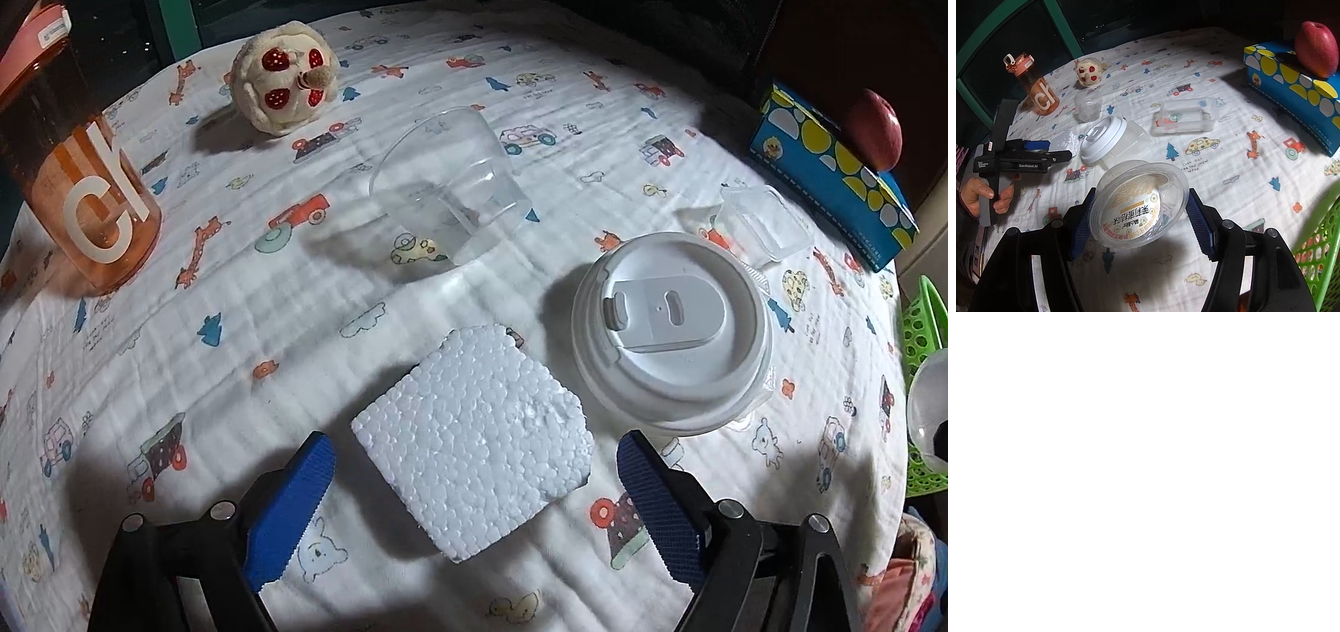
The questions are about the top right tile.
depth at the surface at (1276, 170): 160 millimetres
range to the surface at (1220, 251): 64 millimetres
depth to the surface at (1160, 88): 337 millimetres
point-to-point distance the surface at (1175, 242)–the surface at (1220, 251): 103 millimetres
the surface at (1079, 132) camera depth: 325 millimetres
range to the surface at (1053, 76): 542 millimetres
range to the surface at (1177, 40): 502 millimetres
